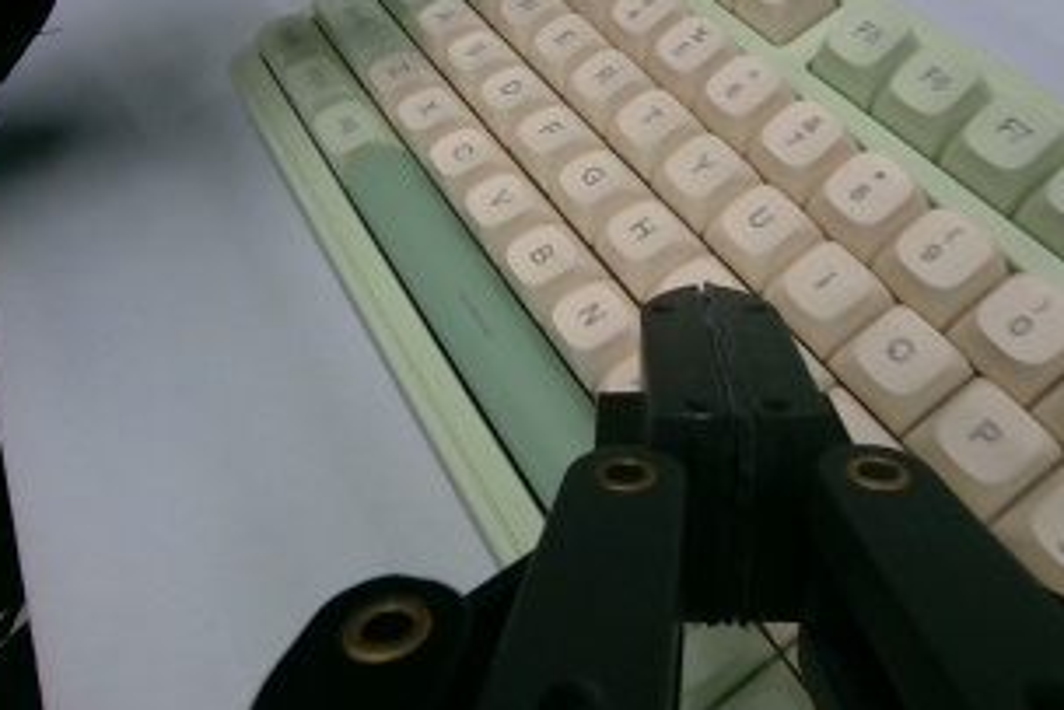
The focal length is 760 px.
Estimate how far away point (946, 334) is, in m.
0.135
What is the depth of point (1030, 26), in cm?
20.7
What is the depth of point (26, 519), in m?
0.179
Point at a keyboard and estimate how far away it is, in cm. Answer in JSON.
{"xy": [624, 110], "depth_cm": 17.3}
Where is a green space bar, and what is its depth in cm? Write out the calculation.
Location: (530, 396)
Endpoints: (437, 341), (510, 292)
Size in the image = √((510 - 437)² + (341 - 292)²) = 88 px
Actual size ≈ 1.8 cm
Depth = focal length · actual size / size in the image = 760 · 1.8 / 88 = 15.5 cm
